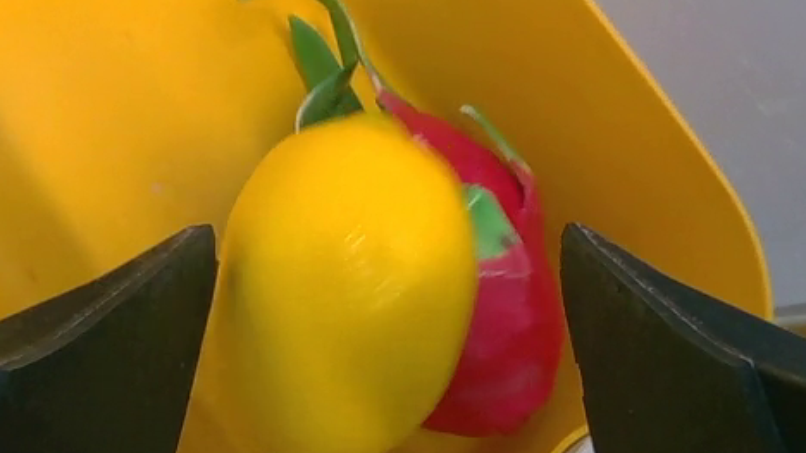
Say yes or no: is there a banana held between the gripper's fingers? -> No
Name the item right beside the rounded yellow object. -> A red dragon fruit with green tips
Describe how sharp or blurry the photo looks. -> Somewhat soft and blurry
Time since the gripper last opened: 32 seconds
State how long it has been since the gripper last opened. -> It has been 32 seconds since the gripper last opened.
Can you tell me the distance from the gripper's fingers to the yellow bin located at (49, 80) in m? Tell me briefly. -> 0.194 meters, roughly.
